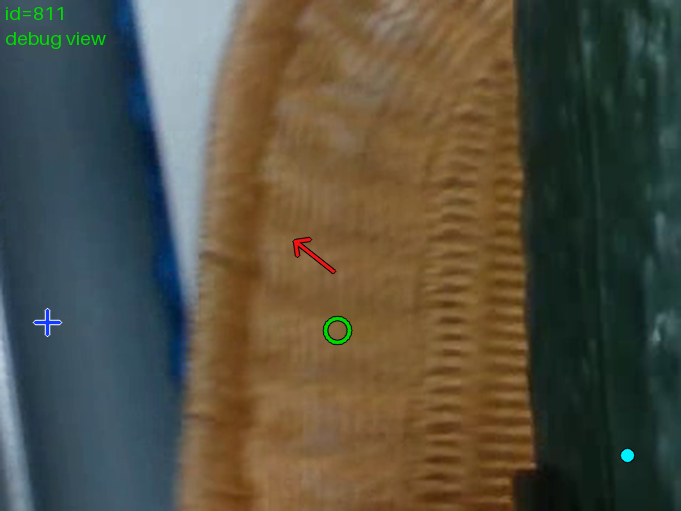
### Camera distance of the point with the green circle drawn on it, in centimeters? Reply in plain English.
Its depth is about 41.6 cm.

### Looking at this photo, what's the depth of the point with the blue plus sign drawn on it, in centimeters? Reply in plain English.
Roughly 69.1 cm.

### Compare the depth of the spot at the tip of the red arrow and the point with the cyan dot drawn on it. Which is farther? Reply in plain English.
Farther: the spot at the tip of the red arrow

